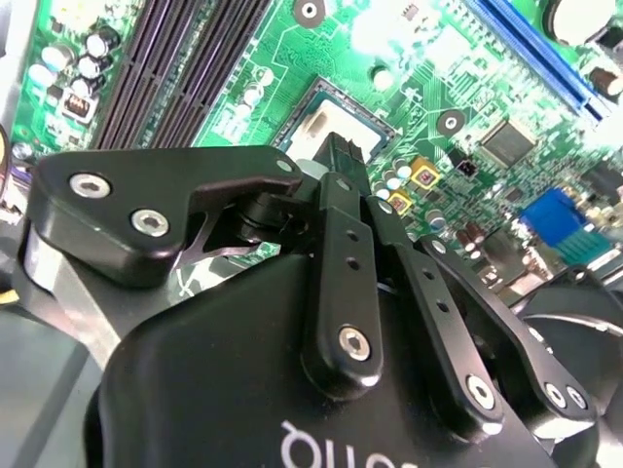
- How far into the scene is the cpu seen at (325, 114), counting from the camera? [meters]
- It's about 0.159 m away.
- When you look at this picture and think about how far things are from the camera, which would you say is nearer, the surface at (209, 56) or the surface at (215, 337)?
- Closer: the surface at (215, 337)
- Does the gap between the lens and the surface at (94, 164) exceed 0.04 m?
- yes
